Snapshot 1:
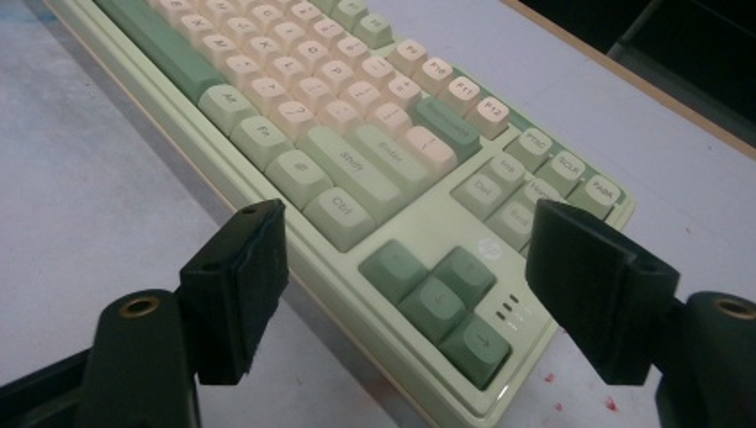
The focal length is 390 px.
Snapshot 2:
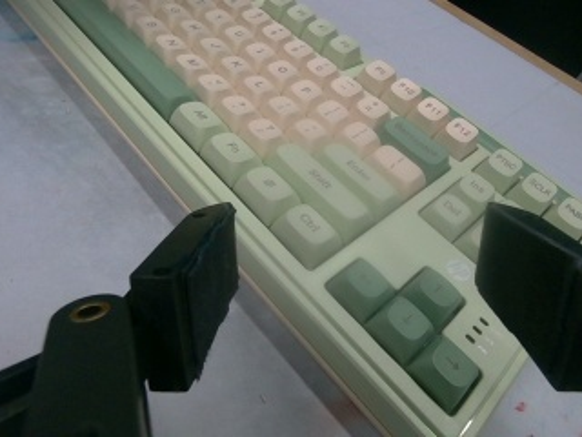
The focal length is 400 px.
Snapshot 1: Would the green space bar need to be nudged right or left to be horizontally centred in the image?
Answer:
right
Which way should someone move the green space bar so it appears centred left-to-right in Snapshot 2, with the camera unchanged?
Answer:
right
